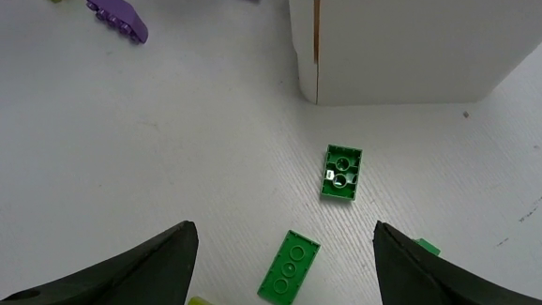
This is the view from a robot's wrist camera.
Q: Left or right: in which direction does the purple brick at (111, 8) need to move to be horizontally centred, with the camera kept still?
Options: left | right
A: right
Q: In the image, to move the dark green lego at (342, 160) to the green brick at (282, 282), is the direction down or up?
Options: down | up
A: down
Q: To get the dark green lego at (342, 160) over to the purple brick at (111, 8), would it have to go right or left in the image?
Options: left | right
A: left
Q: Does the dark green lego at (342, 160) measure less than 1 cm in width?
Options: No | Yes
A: No
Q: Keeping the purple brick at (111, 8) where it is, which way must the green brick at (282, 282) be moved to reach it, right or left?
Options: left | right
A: left
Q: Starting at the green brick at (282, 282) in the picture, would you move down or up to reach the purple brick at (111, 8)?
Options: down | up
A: up
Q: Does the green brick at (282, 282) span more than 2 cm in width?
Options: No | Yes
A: Yes
